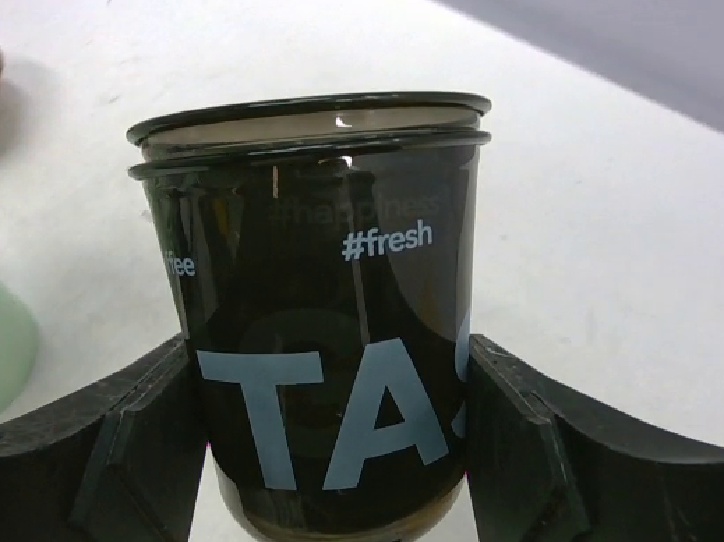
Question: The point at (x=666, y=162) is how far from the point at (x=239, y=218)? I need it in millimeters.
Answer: 473 mm.

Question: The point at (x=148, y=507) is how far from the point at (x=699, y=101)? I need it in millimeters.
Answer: 580 mm.

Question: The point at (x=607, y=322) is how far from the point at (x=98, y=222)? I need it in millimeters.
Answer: 367 mm.

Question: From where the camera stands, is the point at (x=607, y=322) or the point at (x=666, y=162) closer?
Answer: The point at (x=607, y=322).

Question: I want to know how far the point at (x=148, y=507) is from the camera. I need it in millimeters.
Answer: 101 mm.

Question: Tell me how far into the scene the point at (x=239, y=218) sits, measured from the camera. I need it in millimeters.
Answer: 92 mm.

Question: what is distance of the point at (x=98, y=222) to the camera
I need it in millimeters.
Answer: 386 mm.

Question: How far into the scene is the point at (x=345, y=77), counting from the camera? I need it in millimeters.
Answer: 478 mm.

